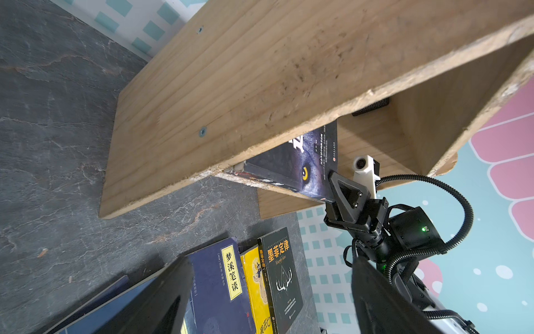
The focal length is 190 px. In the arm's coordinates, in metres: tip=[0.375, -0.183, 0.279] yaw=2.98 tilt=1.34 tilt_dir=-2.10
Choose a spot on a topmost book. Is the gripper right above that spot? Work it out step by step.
Topmost book: pixel (295, 166)
Where the gripper would land: (66, 299)
Error right in the image ≈ 0.086 m
Error up in the image ≈ 0.122 m
Image right, in the arm's axes = (cos(yaw), sin(yaw)) = (cos(2.98), sin(2.98)) = (-0.987, 0.161)
Image up, in the arm's axes = (-sin(yaw), cos(yaw)) = (-0.161, -0.987)
Move = error right × image right + error up × image up = 0.086 × (-0.987, 0.161) + 0.122 × (-0.161, -0.987) = (-0.105, -0.107) m
Target = tip + move = (0.375, -0.183) + (-0.105, -0.107) = (0.270, -0.290) m
Distance to move = √((-0.105)² + (-0.107)²) = 0.150 m
Lined up (within 0.02 m)? 0.150 ≥ 0.02, so no
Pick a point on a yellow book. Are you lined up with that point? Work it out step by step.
Yellow book: pixel (251, 255)
Where the gripper would land: (66, 299)
Error right in the image ≈ 0.287 m
Error up in the image ≈ 0.093 m
Image right, in the arm's axes = (cos(yaw), sin(yaw)) = (cos(2.98), sin(2.98)) = (-0.987, 0.161)
Image up, in the arm's axes = (-sin(yaw), cos(yaw)) = (-0.161, -0.987)
Move = error right × image right + error up × image up = 0.287 × (-0.987, 0.161) + 0.093 × (-0.161, -0.987) = (-0.298, -0.046) m
Target = tip + move = (0.375, -0.183) + (-0.298, -0.046) = (0.077, -0.229) m
Distance to move = √((-0.298)² + (-0.046)²) = 0.302 m
Lined up (within 0.02 m)? 0.302 ≥ 0.02, so no
